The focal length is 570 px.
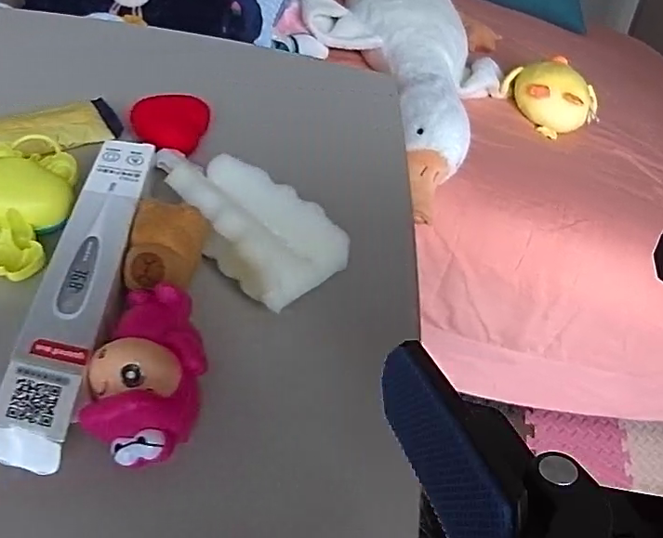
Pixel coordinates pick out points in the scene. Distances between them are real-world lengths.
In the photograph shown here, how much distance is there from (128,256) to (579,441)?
1.238 metres

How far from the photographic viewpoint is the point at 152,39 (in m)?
0.417

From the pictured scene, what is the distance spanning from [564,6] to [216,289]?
6.768 feet

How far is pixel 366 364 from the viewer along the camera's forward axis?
247 millimetres

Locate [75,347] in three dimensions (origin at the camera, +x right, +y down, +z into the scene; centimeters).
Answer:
(-8.6, 2.9, 18.1)

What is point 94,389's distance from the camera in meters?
0.175

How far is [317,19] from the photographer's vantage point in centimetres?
104.1

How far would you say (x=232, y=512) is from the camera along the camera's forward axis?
0.185m

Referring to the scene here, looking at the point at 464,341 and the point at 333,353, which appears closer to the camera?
the point at 333,353

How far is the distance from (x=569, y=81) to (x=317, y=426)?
3.719 ft

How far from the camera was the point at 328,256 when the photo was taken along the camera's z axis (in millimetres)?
252

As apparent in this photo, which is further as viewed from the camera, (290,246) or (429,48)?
(429,48)

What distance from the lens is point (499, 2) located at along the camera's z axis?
182.3cm

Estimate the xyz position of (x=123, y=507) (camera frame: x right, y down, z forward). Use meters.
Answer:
(-0.065, 0.083, 0.173)

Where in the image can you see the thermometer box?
[73,287]

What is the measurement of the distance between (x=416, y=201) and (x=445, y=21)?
19.66 inches

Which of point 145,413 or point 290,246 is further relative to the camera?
point 290,246

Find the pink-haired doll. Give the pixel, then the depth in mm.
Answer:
(149, 375), 173 mm

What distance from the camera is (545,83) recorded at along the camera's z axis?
1124 millimetres
